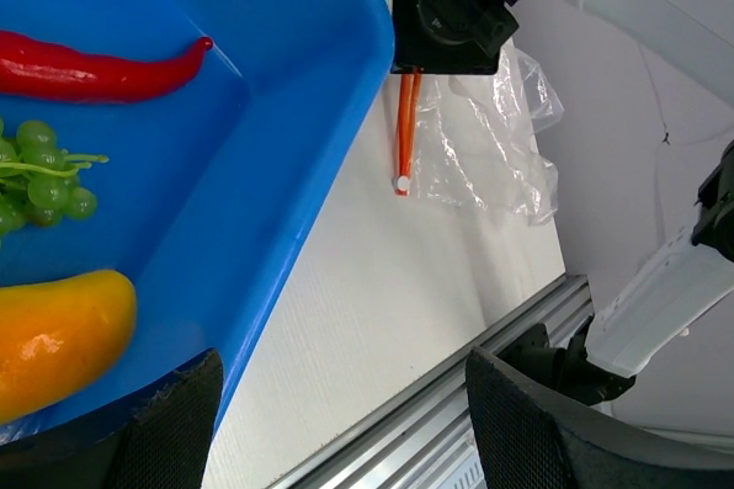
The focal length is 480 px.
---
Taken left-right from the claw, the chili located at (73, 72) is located 0.153 m left.
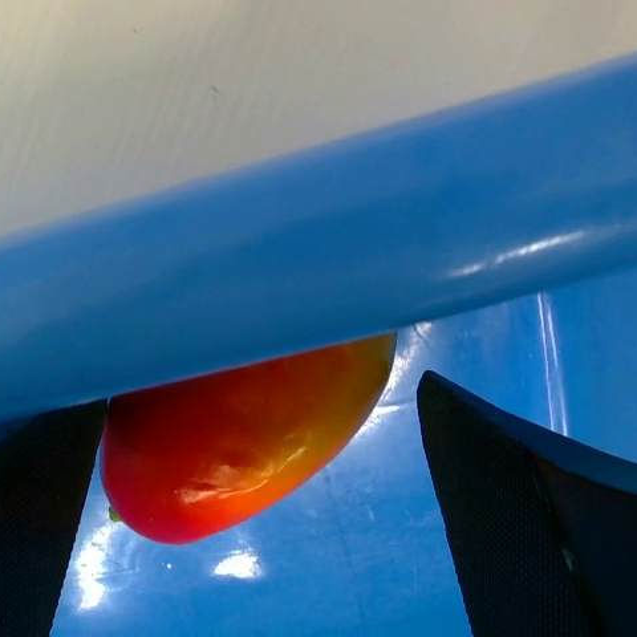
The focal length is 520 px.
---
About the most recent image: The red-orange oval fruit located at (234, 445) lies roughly 0.026 m from the fingertips.
